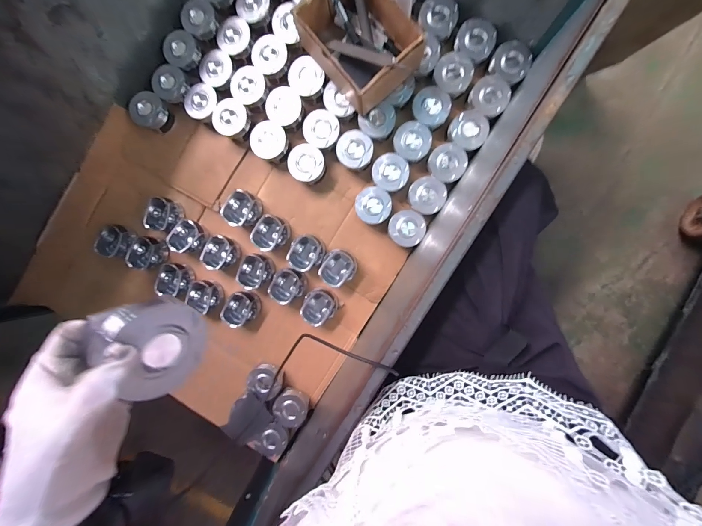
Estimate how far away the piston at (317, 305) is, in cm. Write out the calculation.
Edges: (328, 291), (308, 324)
Actual size ≈ 8.6 cm
Size in the image = √((328 - 308)² + (324 - 291)²) = 39 px
Focal length ≈ 310 px
Depth = focal length · actual size / size in the image = 310 · 8.6 / 39 = 68.4 cm
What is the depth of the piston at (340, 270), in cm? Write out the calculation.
Edges: (347, 252), (328, 285)
Actual size ≈ 8.5 cm
Size in the image = √((347 - 328)² + (285 - 252)²) = 38 px
Depth = focal length · actual size / size in the image = 310 · 8.5 / 38 = 69.3 cm
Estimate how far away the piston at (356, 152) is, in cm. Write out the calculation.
Edges: (354, 129), (354, 170)
Actual size ≈ 9.0 cm
Size in the image = 170 - 129 = 41 px
Depth = focal length · actual size / size in the image = 310 · 9.0 / 41 = 68.0 cm
